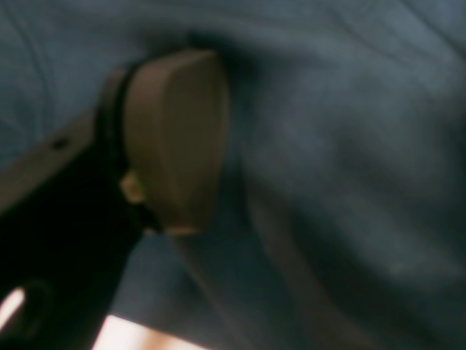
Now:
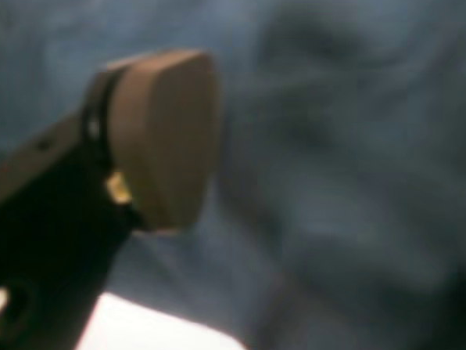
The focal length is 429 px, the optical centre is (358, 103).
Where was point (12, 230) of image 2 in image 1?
on the gripper
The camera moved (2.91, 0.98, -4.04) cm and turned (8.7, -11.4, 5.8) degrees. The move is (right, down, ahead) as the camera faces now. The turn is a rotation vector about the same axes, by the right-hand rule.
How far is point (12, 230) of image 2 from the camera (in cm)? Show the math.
Match in image 1: it moves with the camera, so can't triangulate
Depth by eye ≈ 5.8 cm
